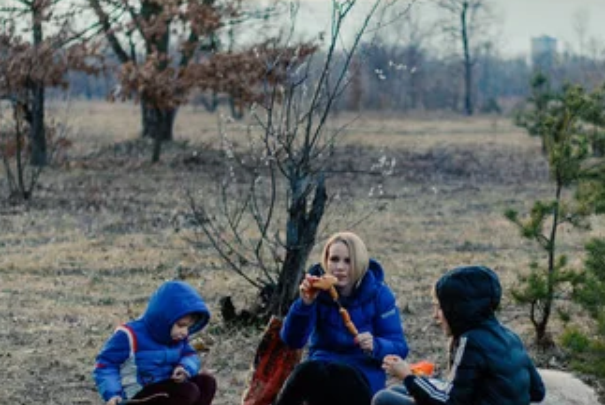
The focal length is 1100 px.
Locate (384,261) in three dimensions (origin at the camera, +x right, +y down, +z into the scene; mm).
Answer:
(941, 673, 12496)

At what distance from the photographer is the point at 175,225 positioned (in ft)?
50.3

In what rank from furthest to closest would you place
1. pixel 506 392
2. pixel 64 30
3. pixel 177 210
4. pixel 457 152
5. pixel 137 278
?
pixel 457 152 > pixel 64 30 > pixel 177 210 > pixel 137 278 > pixel 506 392

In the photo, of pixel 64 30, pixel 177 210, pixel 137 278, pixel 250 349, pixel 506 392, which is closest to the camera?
pixel 506 392

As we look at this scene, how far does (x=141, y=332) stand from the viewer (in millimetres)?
5882

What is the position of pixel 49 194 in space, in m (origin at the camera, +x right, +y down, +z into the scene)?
(-4.25, -0.13, 18.77)

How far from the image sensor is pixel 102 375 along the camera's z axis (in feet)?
19.2

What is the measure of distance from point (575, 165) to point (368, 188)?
1314cm

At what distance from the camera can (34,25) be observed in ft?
66.6

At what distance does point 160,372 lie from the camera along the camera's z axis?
591cm

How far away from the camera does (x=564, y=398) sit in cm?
628

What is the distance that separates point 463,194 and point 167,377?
568 inches

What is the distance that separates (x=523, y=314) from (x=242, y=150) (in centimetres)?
1665

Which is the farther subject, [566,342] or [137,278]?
[137,278]

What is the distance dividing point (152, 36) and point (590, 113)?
14.5 m

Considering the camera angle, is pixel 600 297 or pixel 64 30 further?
pixel 64 30

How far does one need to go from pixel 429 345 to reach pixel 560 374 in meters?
2.14

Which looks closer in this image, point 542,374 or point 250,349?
point 542,374

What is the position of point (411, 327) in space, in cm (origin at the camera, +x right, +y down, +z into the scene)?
(91, 105, 918)

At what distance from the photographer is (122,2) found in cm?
2257

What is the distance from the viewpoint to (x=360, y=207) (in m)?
17.9

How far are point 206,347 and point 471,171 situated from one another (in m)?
16.5

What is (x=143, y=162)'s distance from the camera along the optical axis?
80.1 feet
